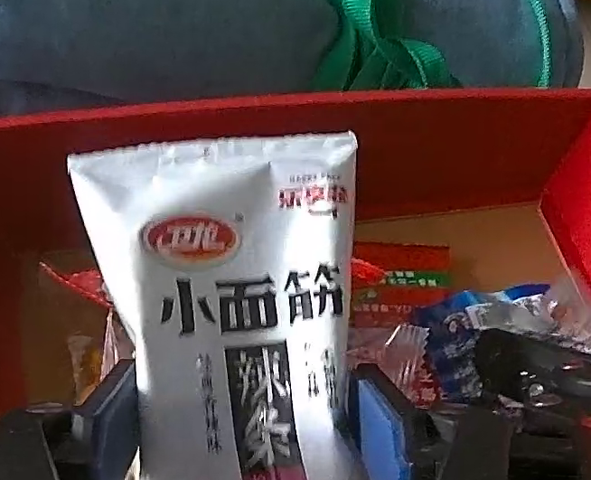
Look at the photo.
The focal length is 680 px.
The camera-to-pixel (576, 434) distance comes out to 9.6 centimeters.
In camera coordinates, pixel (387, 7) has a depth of 32.5 centimeters.
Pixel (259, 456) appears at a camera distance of 14.0 centimeters.
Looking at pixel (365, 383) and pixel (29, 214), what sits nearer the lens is pixel (365, 383).
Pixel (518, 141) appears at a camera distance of 29.4 centimeters.
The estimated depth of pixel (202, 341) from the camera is 14.1 centimeters.
